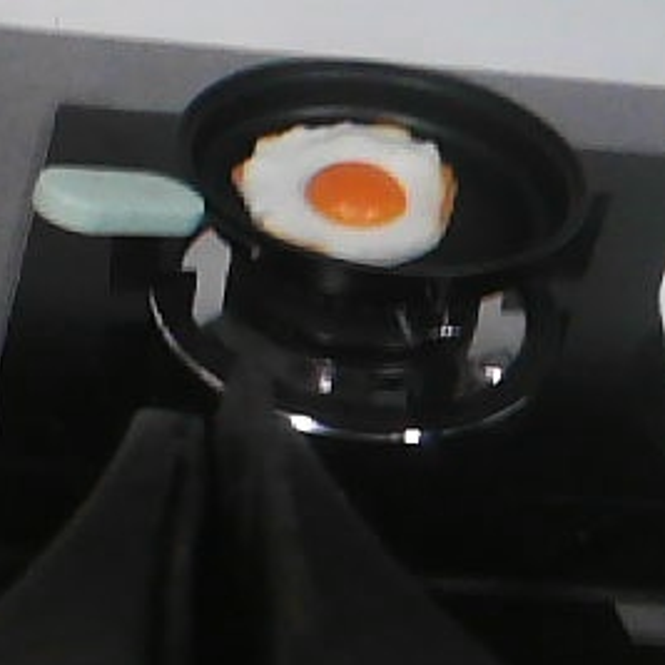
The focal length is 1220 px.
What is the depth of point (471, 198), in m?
0.511
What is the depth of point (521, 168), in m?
0.516
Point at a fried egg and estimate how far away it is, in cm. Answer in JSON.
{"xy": [349, 190], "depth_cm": 47.9}
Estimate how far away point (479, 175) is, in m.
0.523
